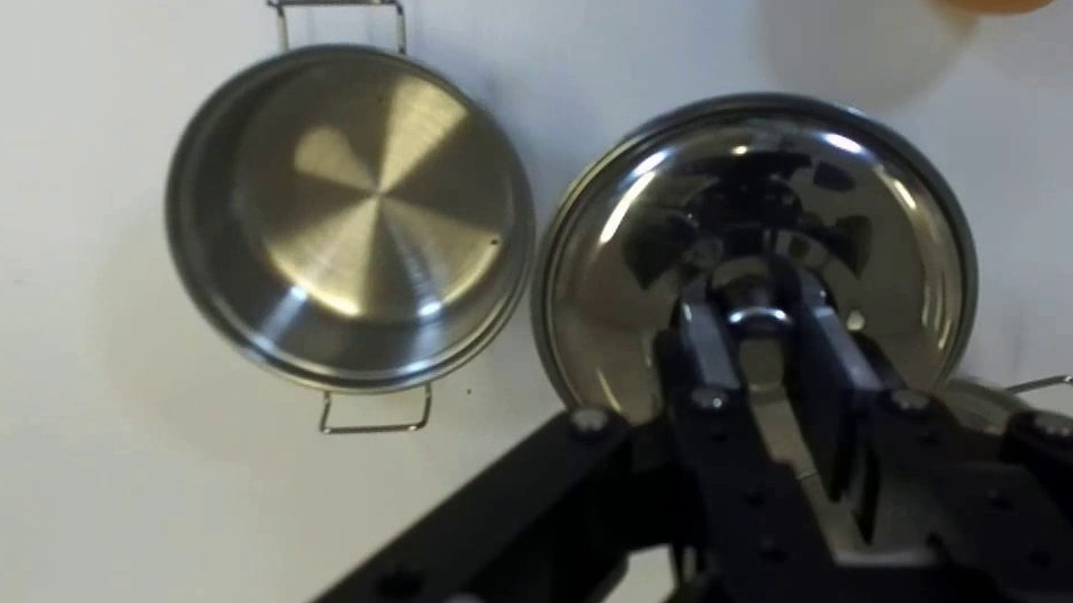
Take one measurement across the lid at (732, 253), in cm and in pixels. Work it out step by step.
True size: about 9.2 cm
Opposite edges: (539, 278), (967, 223)
Size in the image = sqrt((967 - 539)^2 + (278 - 223)^2) = 432 px
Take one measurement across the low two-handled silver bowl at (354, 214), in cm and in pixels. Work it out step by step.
True size: about 9.8 cm
Opposite edges: (196, 113), (504, 324)
Size in the image = sqrt((504 - 196)^2 + (324 - 113)^2) = 373 px
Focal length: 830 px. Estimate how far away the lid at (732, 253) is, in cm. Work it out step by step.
Depth = focal length * true size / size in the image = 830 * 9.2 / 432 = 17.7 cm
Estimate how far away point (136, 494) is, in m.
0.30
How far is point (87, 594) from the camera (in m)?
0.31
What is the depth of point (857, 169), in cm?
17.1
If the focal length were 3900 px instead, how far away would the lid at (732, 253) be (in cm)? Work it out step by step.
Depth = focal length * true size / size in the image = 3900 * 9.2 / 432 = 83.1 cm
